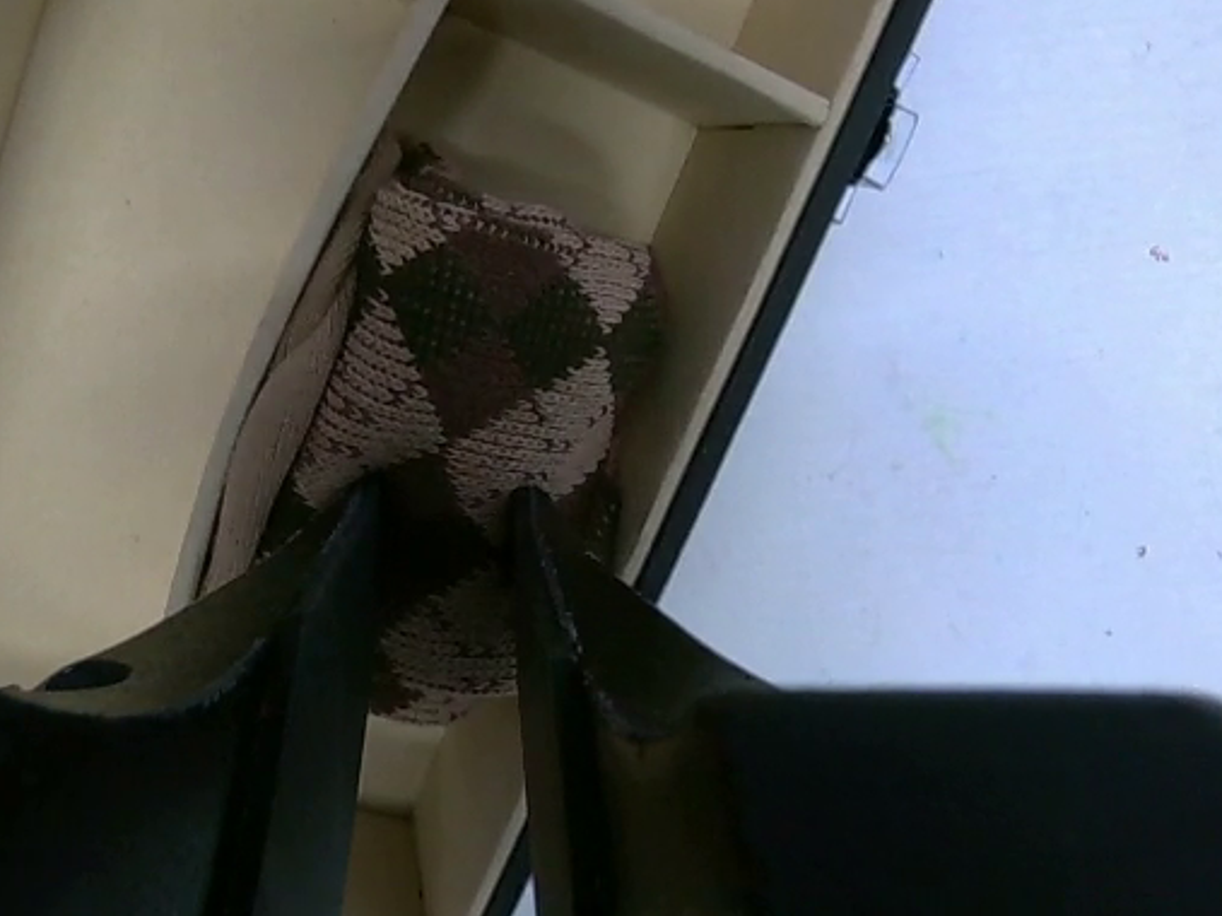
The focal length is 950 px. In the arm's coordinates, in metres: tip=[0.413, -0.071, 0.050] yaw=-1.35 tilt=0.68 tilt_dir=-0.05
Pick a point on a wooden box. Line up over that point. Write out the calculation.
Wooden box: at (44, 133)
Spot straight below the gripper: (445, 503)
Error right in the picture ~ -0.063 m
Error up in the picture ~ 0.057 m
Picture right, in the arm's axes = (cos(yaw), sin(yaw)) = (cos(-1.35), sin(-1.35)) = (0.219, -0.976)
Picture up, in the arm's axes = (-sin(yaw), cos(yaw)) = (0.976, 0.219)
Move = error right * picture right + error up * picture up = -0.063 * (0.219, -0.976) + 0.057 * (0.976, 0.219) = (0.042, 0.074) m
Goal = tip + move = (0.413, -0.071) + (0.042, 0.074) = (0.455, 0.003) m
Distance to move = sqrt(0.042**2 + 0.074**2) = 0.085 m
Already lined up (within 0.02 m)? 0.085 >= 0.02, so no
